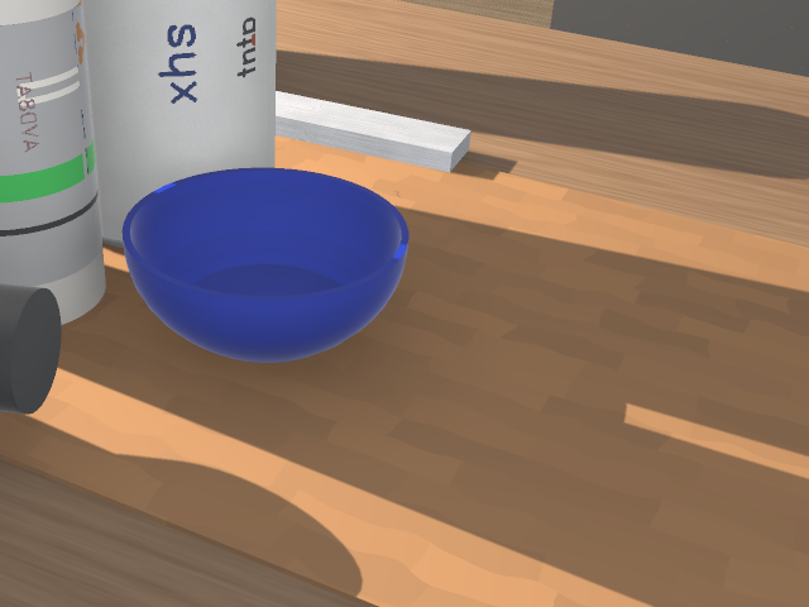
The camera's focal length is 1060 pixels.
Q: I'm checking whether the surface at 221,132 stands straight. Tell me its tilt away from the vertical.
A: around 0 degrees
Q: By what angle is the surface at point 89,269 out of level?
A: around 89 degrees
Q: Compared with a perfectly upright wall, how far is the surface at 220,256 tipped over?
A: around 43 degrees
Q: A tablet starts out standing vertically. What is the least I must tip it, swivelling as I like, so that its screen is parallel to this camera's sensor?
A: around 31 degrees
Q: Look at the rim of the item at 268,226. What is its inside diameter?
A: around 0.077 metres
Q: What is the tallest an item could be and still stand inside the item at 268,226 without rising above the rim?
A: around 0.027 metres
